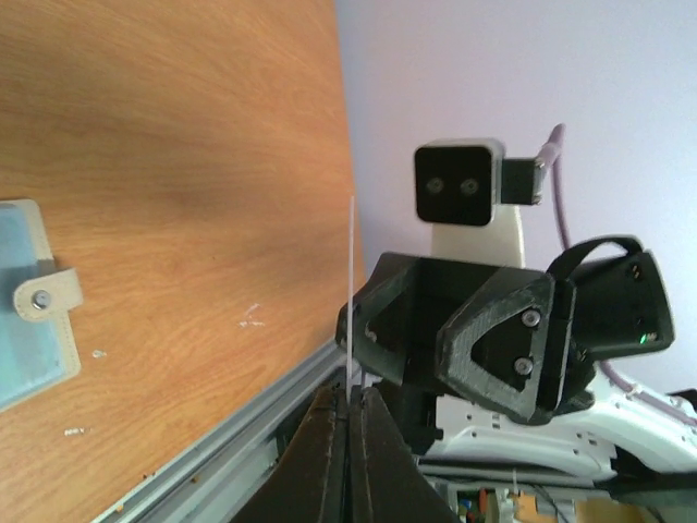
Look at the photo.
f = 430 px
true distance point [155, 414] to point [185, 282] (centimeters) = 10.1
distance from point [110, 347] to point [148, 353] (centimeters) = 3.3
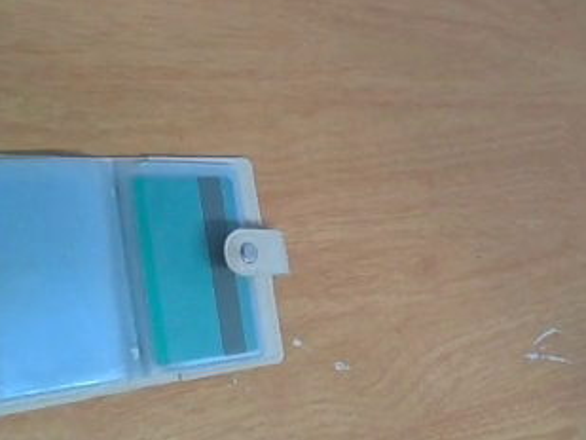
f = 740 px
true distance point [402, 435] to point [492, 181] (centimeters) = 18.5
distance from point [186, 232] to point [325, 162] (centimeters) = 10.4
